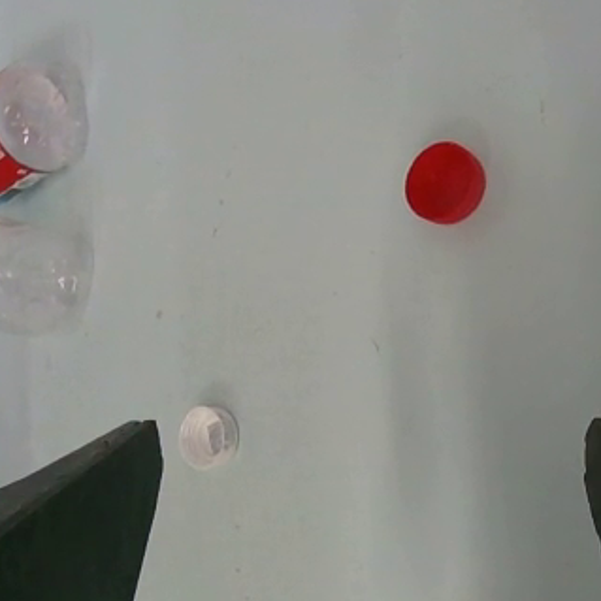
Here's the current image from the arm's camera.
Input: how wide would u say the red cap @ x=443, y=183 is
Report lengths in inches. Tell me briefly.
Output: About 1.3 inches.
Input: What distance separates the white cap @ x=211, y=436 from the red cap @ x=443, y=183? Report lengths in inches. Tell me briefly.
Output: Approximately 6.7 inches.
